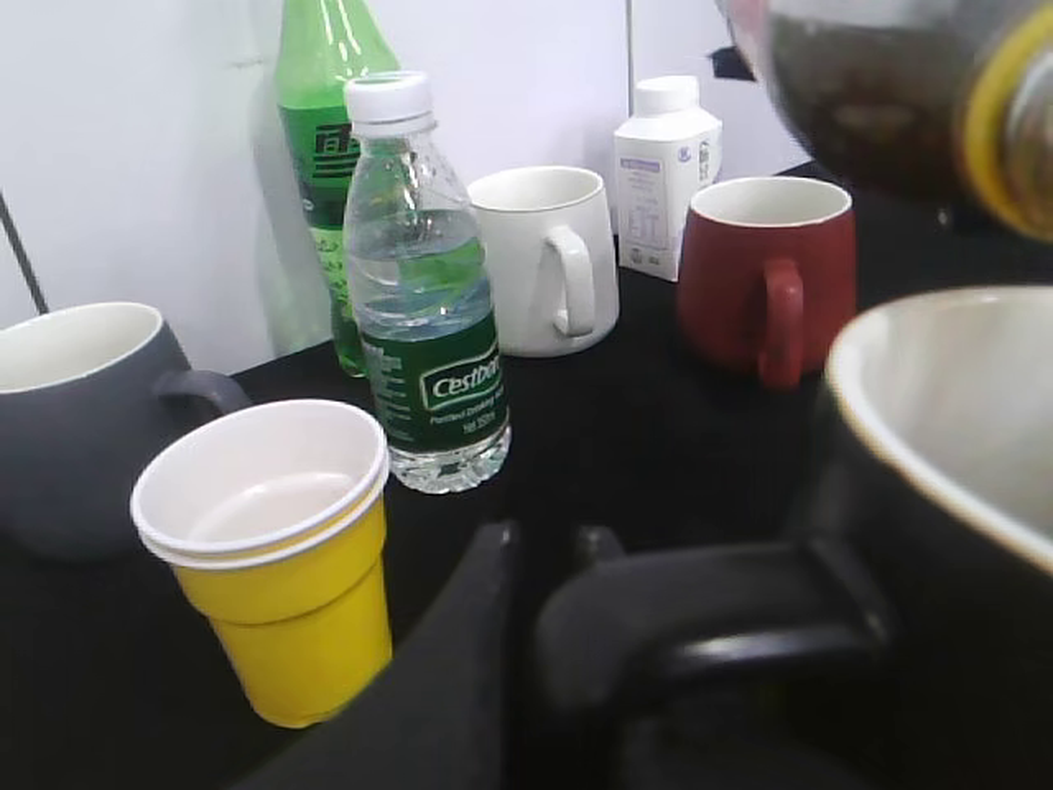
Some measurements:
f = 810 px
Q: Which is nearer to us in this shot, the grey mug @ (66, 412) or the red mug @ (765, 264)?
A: The grey mug
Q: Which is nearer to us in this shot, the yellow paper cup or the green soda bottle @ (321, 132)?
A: The yellow paper cup
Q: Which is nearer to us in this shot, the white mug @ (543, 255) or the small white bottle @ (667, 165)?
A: The white mug
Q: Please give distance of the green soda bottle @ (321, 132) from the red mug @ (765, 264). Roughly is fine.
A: 213 millimeters
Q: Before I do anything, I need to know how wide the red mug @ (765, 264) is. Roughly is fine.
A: 85 millimeters
